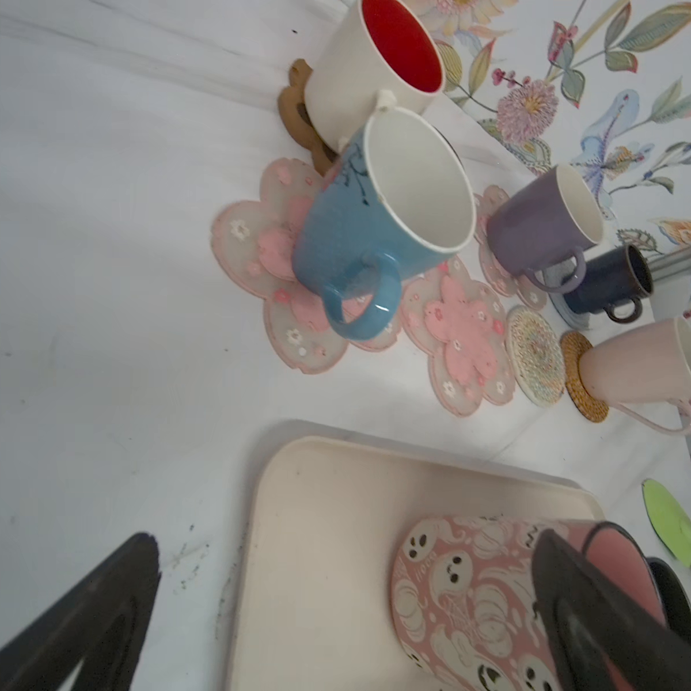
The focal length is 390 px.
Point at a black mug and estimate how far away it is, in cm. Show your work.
Pixel: (618, 281)
Edges: (597, 313), (639, 252)
Size in the image = sqrt((639 - 597)**2 + (313 - 252)**2) = 74 px
True size ~ 8.8 cm
Depth = focal length * true size / size in the image = 390 * 8.8 / 74 = 46.4 cm
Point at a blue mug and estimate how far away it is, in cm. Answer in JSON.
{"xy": [391, 214], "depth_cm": 18.3}
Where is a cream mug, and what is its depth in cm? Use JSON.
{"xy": [648, 365], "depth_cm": 40.1}
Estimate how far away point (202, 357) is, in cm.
22.0
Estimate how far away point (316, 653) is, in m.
0.207
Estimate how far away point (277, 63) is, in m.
0.325
